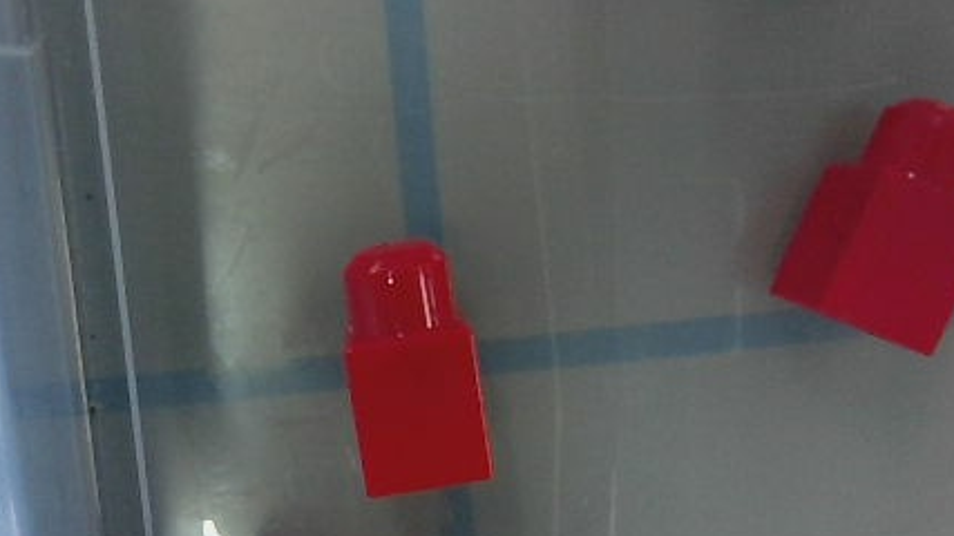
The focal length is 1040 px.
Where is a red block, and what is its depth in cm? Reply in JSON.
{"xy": [888, 249], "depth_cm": 24.2}
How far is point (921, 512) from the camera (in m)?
0.292
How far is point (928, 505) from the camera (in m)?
0.292
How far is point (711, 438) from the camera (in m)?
0.286
